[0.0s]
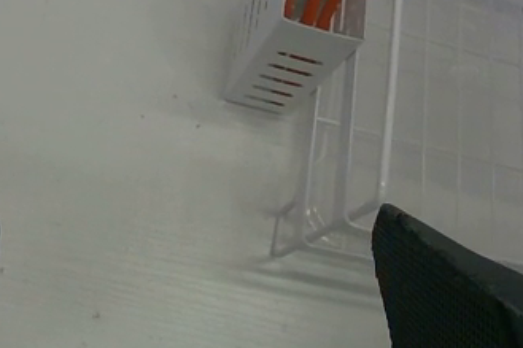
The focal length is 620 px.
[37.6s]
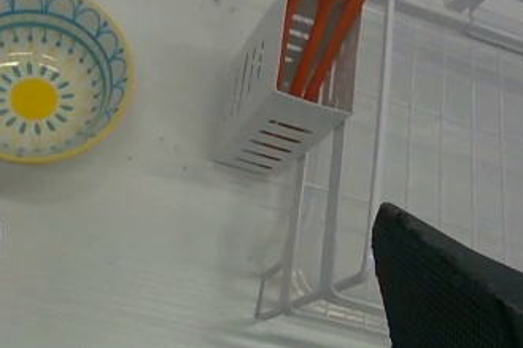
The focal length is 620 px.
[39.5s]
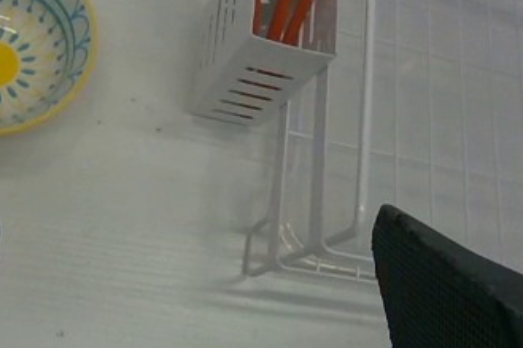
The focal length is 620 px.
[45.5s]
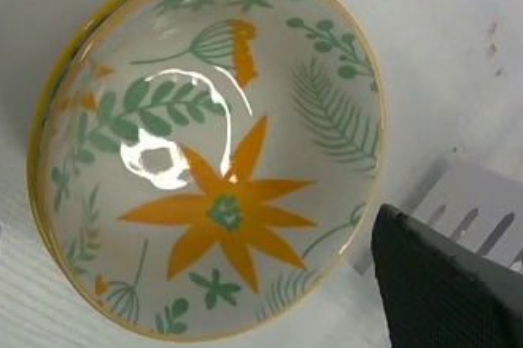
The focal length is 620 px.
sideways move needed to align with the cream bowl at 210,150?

Right by 0.8 cm

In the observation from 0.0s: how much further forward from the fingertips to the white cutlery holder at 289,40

Approximately 19.3 cm

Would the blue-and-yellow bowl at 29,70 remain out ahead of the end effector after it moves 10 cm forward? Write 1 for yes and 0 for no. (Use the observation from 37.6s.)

1

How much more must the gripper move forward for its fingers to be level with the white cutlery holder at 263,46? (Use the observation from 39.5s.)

Approximately 16.5 cm

